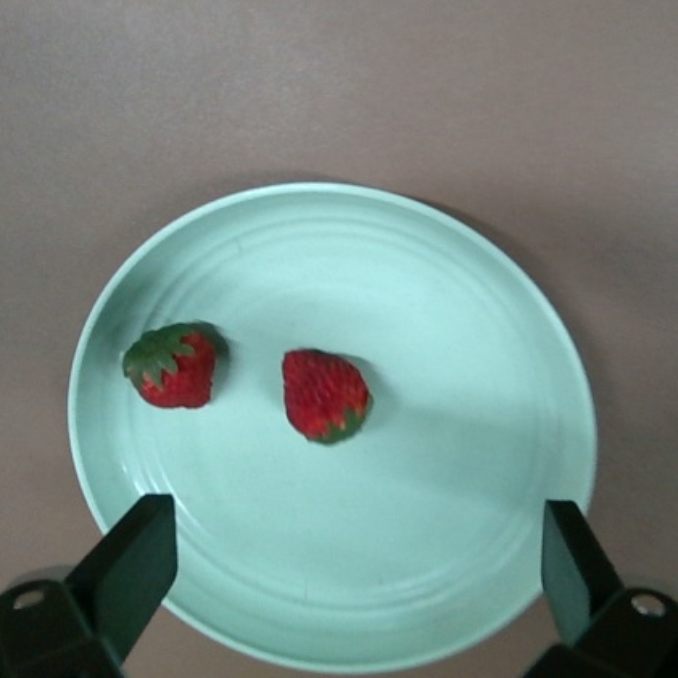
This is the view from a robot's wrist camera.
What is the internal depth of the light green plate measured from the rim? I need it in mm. 23 millimeters.
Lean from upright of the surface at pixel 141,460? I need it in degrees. 61°.
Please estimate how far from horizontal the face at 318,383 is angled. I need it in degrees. 40°.
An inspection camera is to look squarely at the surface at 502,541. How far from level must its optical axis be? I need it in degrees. 52°.
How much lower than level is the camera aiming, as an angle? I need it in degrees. 70°.
